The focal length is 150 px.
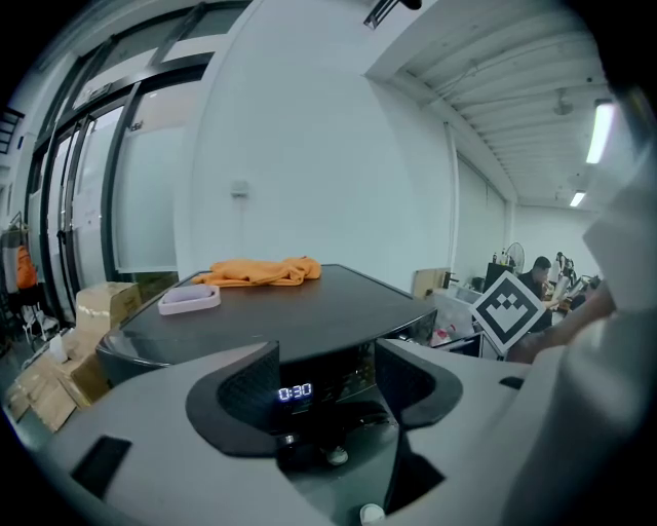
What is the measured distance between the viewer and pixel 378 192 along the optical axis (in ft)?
3.36

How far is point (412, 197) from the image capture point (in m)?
1.14

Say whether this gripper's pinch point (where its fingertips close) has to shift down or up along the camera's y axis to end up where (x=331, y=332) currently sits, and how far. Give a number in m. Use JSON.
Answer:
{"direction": "down", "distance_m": 0.042}

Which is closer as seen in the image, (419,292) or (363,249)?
(363,249)

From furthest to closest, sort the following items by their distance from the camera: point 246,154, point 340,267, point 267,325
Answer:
point 246,154, point 340,267, point 267,325

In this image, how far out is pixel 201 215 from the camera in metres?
0.69

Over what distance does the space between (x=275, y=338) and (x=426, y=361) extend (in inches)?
7.23

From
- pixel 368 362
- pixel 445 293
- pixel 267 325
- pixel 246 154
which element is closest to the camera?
pixel 368 362

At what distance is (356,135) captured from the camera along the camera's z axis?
0.89 meters

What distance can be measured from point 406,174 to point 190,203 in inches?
59.42

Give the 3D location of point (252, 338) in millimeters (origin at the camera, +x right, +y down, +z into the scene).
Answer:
(-100, 98, 184)

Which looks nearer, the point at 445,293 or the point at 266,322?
the point at 266,322

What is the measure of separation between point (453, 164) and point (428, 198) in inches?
27.75

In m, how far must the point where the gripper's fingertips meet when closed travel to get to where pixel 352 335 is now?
0.10

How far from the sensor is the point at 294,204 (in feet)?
2.81

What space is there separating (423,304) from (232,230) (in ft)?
2.99

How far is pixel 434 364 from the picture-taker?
5.0 centimetres

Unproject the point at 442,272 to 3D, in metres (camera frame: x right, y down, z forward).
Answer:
(1.255, 0.083, 1.459)

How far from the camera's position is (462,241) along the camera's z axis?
5.850 ft

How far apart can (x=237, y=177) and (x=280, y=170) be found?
0.25 m

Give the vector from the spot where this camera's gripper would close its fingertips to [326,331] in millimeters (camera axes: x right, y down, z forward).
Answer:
(-9, 41, 101)

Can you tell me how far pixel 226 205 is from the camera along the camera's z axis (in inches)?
28.81

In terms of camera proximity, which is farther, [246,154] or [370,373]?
[246,154]

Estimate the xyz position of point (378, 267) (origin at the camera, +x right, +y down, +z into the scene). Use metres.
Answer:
(0.386, 0.019, 1.142)

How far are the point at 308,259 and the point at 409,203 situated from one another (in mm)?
1083

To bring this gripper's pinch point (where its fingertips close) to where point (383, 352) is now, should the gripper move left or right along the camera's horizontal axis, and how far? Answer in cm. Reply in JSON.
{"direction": "right", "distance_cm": 2.3}

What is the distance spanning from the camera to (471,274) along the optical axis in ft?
6.92
